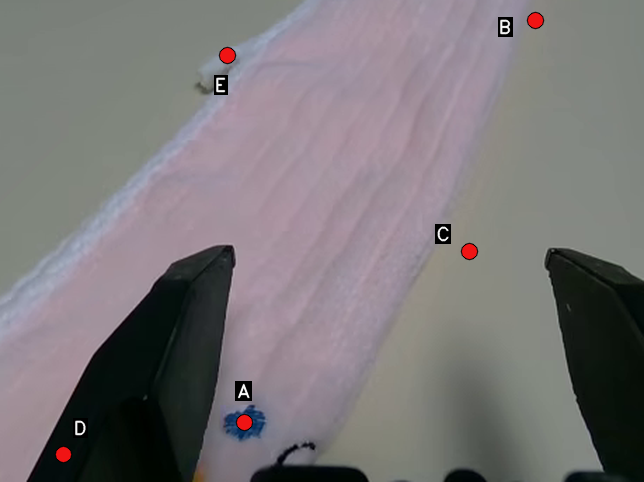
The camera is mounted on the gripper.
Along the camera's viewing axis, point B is 28.8 centimeters out.
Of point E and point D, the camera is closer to point D.
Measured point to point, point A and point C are 9.5 centimeters apart.
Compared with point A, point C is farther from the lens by 3.6 centimeters.
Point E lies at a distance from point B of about 16.5 centimeters.
